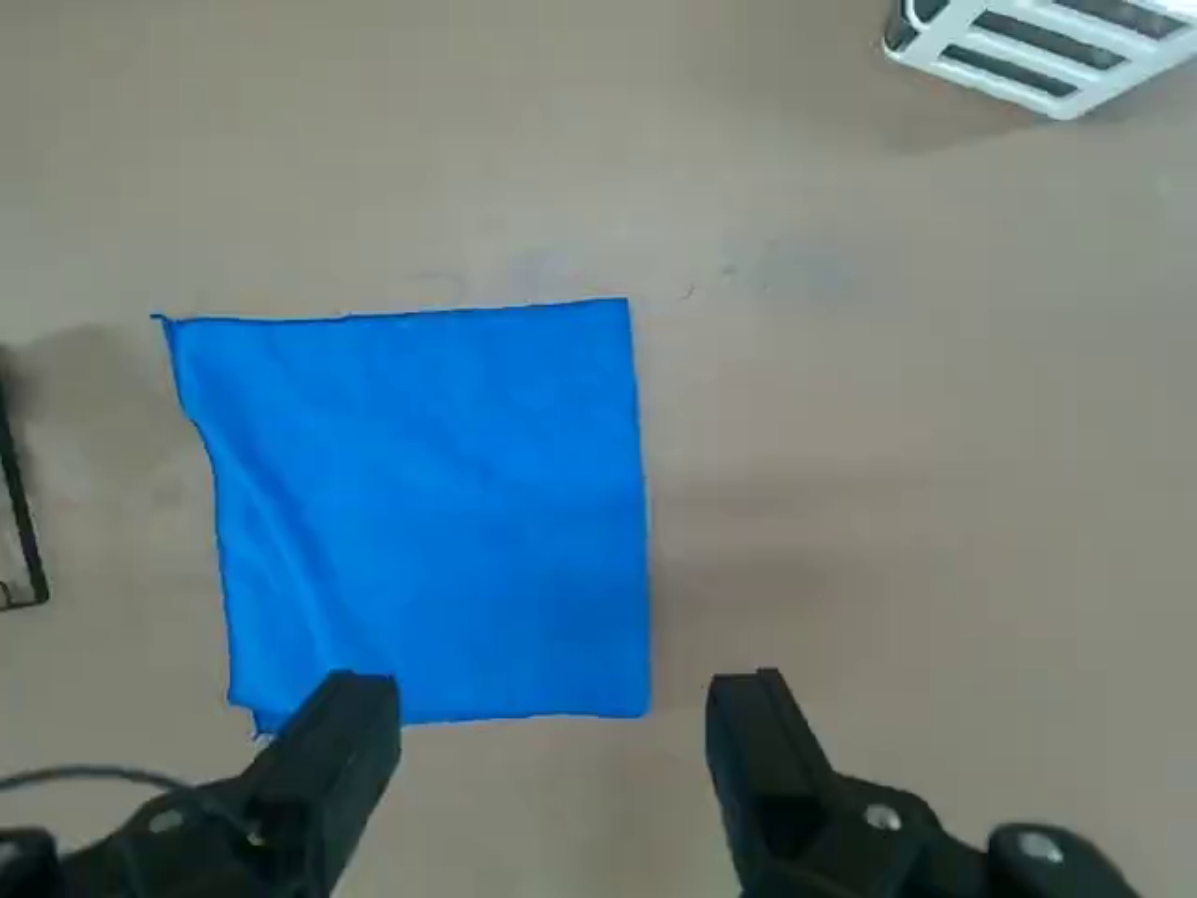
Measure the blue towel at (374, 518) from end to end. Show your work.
True span ≈ 36.3 cm
Edge pixels: (218, 526), (644, 506)
Span in the image = √((644 − 218)² + (526 − 506)²) = 426 px
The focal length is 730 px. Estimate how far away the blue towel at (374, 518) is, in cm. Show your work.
Distance from the camera = focal length × true span ÷ span in the image = 730 × 36.3 ÷ 426 = 62.2 cm
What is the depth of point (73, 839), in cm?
66.2
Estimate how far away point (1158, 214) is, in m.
0.566
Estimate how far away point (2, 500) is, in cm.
61.5
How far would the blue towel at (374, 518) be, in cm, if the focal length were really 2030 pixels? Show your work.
Distance from the camera = focal length × true span ÷ span in the image = 2030 × 36.3 ÷ 426 = 173.0 cm
